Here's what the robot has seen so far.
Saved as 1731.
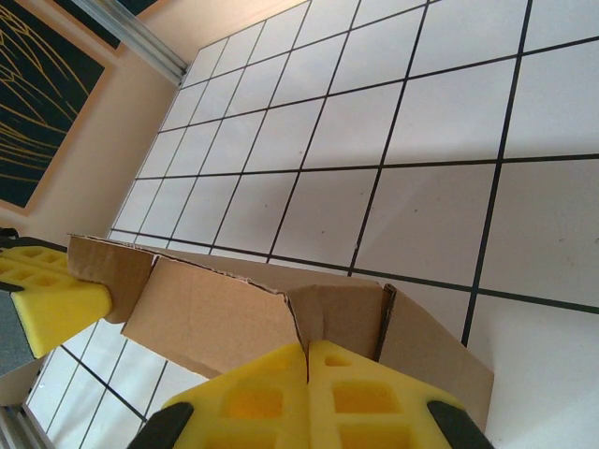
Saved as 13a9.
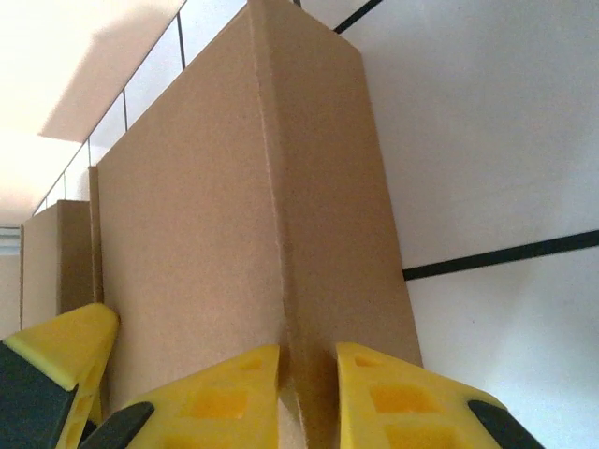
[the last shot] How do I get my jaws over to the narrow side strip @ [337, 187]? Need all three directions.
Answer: right: 0.4in / up: 1.4in / forward: 1.3in
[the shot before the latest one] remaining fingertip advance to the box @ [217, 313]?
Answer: 2.4in
